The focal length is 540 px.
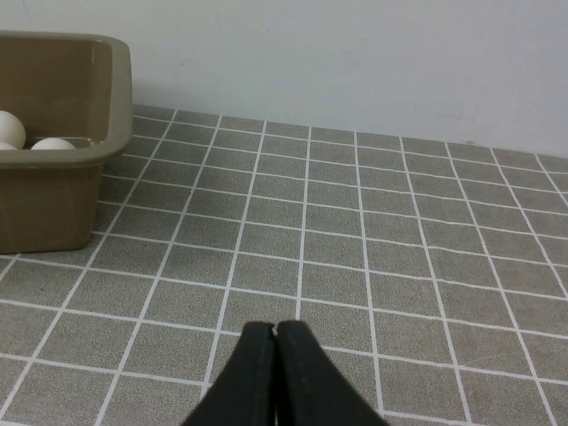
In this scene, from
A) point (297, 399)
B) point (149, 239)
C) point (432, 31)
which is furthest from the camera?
point (432, 31)

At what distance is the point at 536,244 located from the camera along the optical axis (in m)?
0.44

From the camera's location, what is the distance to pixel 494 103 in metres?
0.56

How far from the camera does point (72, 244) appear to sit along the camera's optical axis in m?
0.36

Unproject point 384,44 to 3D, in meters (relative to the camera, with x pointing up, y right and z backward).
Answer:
(0.163, 0.097, -0.530)

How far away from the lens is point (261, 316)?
339mm

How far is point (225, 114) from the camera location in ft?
1.90

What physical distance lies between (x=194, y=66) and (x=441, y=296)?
337 millimetres

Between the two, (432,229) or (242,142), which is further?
(242,142)

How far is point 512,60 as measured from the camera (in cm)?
53.3

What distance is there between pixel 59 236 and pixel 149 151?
0.17 metres

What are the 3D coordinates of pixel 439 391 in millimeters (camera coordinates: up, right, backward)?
(-102, 89, -310)

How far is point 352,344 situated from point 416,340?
0.137 feet

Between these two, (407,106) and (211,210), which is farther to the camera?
(407,106)

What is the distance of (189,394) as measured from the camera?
285 mm

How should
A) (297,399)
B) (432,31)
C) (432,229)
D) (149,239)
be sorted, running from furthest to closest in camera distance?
(432,31)
(432,229)
(149,239)
(297,399)

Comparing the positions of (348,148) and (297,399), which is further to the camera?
(348,148)

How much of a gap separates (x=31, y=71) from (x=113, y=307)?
0.858ft

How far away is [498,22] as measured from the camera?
1.681ft

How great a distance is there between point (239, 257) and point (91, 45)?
0.24 meters

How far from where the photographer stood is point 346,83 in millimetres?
553

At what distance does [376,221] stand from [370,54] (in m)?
0.19

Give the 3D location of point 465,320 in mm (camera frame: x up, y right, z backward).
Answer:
(-71, 119, -359)
